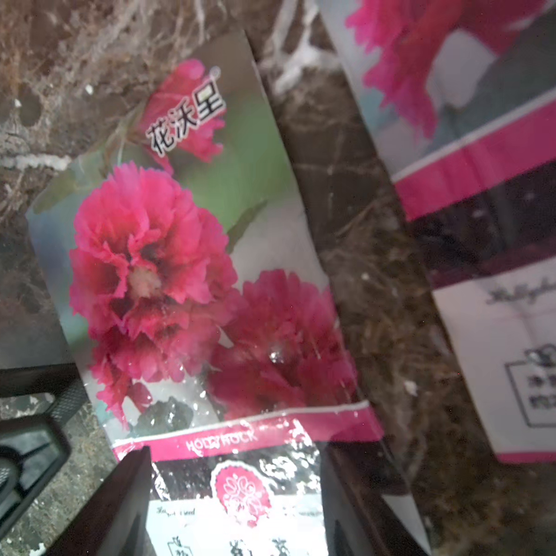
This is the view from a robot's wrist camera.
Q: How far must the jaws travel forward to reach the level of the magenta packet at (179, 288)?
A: 3.0 cm
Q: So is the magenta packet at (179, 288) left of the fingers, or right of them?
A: left
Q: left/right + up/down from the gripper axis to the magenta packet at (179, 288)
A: 1.9 cm to the left / 4.0 cm up
